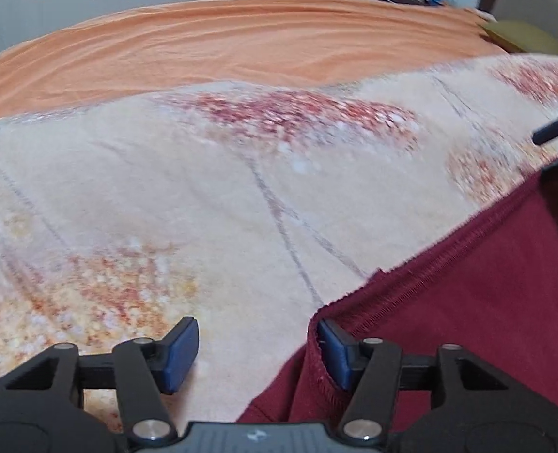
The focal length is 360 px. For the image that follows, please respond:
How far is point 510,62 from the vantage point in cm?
53.6

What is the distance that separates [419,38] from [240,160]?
3.086 feet

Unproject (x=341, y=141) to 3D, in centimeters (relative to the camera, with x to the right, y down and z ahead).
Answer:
(4.9, -6.7, 27.6)

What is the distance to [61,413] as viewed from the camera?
0.06 metres

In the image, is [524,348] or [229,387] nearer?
[229,387]

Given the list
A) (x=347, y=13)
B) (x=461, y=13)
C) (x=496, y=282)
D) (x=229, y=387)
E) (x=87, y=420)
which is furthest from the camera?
(x=461, y=13)

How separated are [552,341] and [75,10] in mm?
2282

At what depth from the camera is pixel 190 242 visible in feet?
0.70

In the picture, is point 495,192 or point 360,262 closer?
point 360,262

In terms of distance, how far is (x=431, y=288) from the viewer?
21.6 cm

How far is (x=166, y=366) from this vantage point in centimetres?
9.7

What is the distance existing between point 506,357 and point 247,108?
271mm

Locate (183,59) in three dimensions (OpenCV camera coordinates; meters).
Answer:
(-0.188, -0.341, 0.657)

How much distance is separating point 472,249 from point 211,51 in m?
0.66

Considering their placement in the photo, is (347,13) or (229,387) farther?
(347,13)

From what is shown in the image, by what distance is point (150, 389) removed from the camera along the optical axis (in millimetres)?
72

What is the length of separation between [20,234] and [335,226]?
0.20 meters

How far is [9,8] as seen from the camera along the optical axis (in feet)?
4.12

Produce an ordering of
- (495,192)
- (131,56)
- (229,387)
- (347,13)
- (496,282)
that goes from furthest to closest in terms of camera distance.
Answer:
1. (347,13)
2. (131,56)
3. (495,192)
4. (496,282)
5. (229,387)

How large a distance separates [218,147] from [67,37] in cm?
82.2

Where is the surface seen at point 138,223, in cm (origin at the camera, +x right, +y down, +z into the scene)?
(-8.5, -0.2, 20.8)

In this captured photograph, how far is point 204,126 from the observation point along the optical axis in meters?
0.26

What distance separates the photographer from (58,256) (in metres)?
0.18
